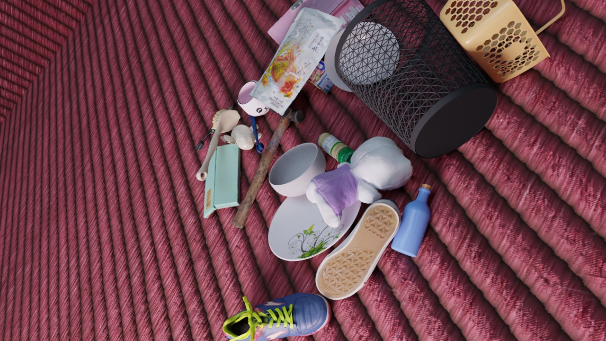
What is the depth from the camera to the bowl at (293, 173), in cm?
97.2
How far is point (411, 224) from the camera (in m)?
0.760
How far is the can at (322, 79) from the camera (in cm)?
107.4
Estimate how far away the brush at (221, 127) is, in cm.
116.9
